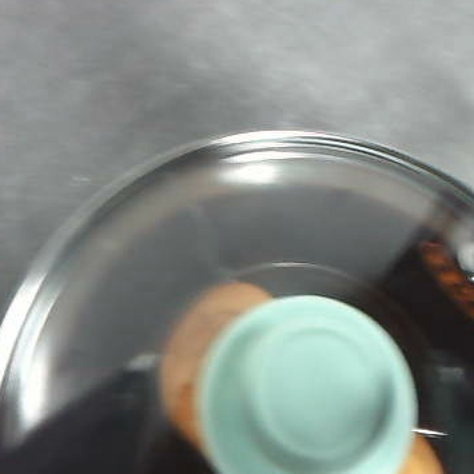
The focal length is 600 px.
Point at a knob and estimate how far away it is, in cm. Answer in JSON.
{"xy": [309, 406], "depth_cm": 11.8}
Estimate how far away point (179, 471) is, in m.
0.18
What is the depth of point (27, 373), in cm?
16.1
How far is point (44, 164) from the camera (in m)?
0.33
